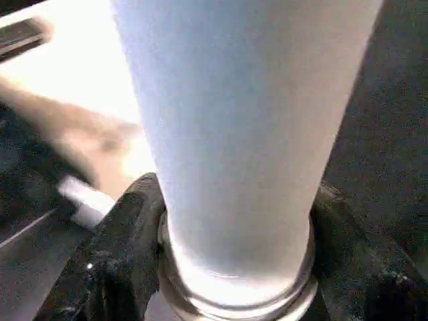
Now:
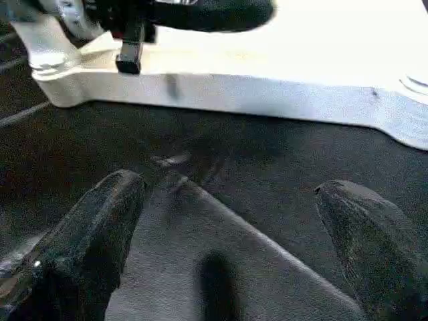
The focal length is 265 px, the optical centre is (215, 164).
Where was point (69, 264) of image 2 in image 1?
on the gripper
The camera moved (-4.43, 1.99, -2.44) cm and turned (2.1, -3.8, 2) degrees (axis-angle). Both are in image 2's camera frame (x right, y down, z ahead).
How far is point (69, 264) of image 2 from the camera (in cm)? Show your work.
Match in image 1: it moves with the camera, so can't triangulate
Depth by eye: about 5.6 cm
